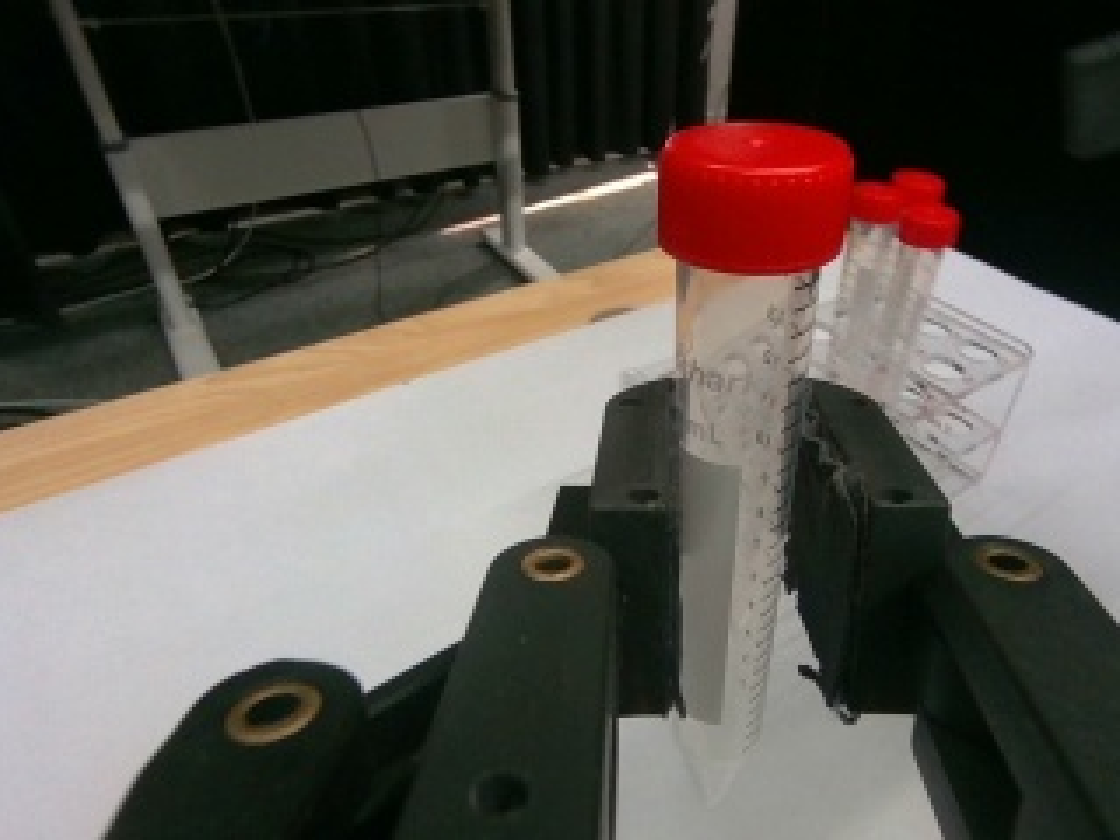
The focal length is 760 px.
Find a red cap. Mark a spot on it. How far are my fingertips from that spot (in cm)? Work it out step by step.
Where the fingertips would meet: pixel (729, 472), depth ≈ 11.4 cm
Red cap: pixel (754, 176), depth ≈ 6.4 cm
Forward = object depth - fingertip depth = 6.4 - 11.4 = -5.0 cm
Right of the fingertips ≈ -0.2 cm
Down from the fingertips ≈ -2.8 cm
Distance = √(forward² + right² + down²) = √((-5.0)² + (-0.2)² + (-2.8)²) = 5.7 cm
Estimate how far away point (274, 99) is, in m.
1.684
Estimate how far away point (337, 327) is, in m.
1.612
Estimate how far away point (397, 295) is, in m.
1.735
